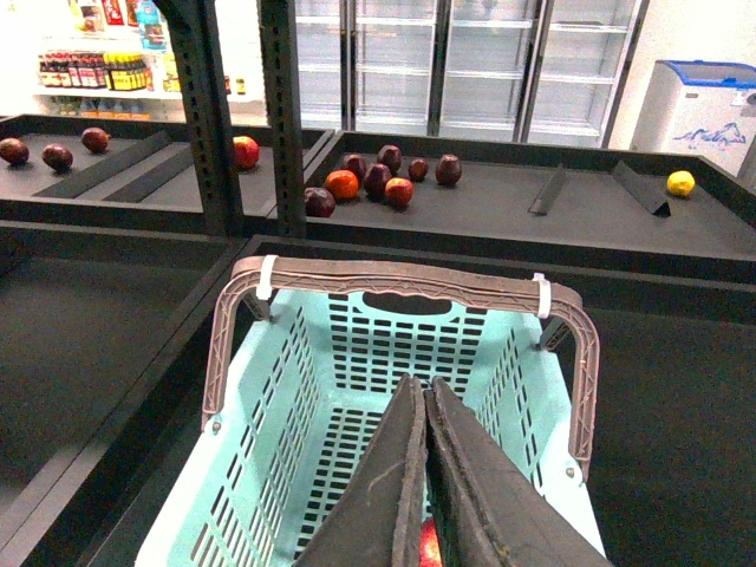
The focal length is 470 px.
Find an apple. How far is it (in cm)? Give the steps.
Location: (399, 189)
Edges: (399, 177), (399, 208)
Size in pixels = 208 - 177 = 31 px
True size ≈ 7.9 cm
Depth = focal length × true size / size in pixels = 470 × 7.9 / 31 = 119.8 cm
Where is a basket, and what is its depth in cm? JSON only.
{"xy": [295, 408], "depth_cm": 52.9}
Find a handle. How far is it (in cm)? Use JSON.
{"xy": [474, 289], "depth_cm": 34.4}
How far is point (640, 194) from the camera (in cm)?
132.0
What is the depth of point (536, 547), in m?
0.057
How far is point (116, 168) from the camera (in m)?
1.433
